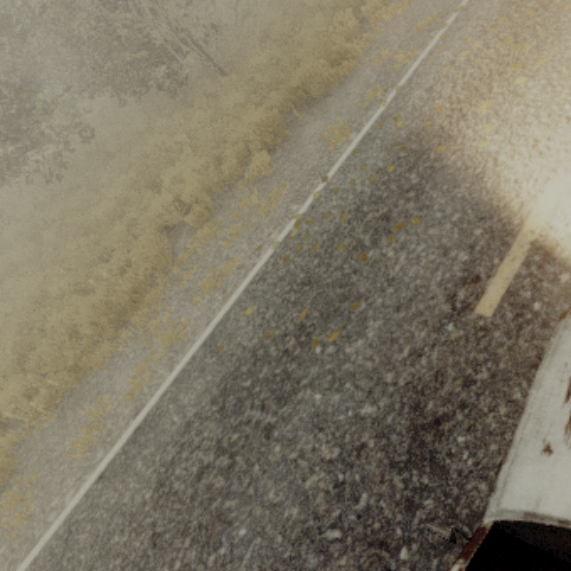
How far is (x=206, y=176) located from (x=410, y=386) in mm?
7207

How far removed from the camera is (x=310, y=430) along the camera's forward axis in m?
4.87

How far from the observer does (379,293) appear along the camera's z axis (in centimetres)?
529

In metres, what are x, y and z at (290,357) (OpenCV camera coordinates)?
(0.08, 0.71, 5.64)

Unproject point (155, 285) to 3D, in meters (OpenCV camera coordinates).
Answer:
(-2.02, -0.06, 9.21)

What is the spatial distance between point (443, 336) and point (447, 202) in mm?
1646

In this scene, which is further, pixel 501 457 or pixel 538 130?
pixel 538 130

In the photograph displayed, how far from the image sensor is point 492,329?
13.6 feet

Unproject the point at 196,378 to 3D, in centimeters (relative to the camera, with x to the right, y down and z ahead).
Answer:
(-97, 103, 664)

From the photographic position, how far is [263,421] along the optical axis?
5342 millimetres

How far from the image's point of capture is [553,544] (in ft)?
7.53

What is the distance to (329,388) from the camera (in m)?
5.01

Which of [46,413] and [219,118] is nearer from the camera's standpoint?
[46,413]

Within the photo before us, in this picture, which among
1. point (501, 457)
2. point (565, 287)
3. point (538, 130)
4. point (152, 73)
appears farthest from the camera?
point (152, 73)

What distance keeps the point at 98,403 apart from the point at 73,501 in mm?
1575

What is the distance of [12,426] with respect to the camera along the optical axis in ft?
31.1

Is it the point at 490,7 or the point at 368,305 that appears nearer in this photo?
the point at 368,305

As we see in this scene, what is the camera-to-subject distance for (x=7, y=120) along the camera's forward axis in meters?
14.6

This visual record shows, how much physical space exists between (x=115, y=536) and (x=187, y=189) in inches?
212

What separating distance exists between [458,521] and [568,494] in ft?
4.48

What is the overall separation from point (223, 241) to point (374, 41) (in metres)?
5.01

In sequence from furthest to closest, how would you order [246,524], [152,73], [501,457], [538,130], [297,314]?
[152,73], [297,314], [538,130], [246,524], [501,457]

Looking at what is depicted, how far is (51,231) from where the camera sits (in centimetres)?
1389
